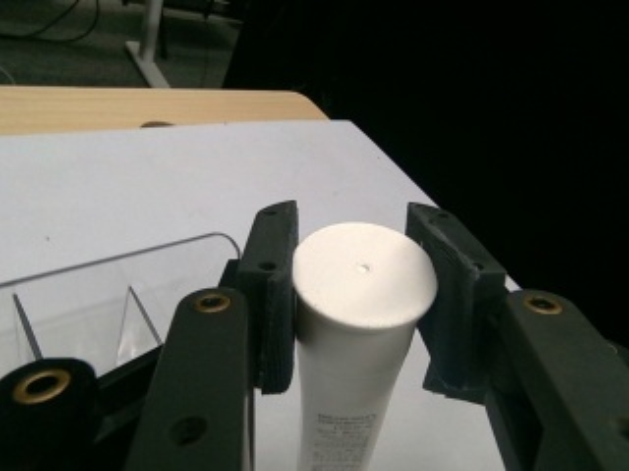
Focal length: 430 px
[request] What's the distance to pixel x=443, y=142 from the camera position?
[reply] 90.3 centimeters
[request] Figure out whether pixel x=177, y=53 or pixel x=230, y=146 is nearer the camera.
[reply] pixel x=230, y=146
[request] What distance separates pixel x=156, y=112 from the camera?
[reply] 45.1 centimeters
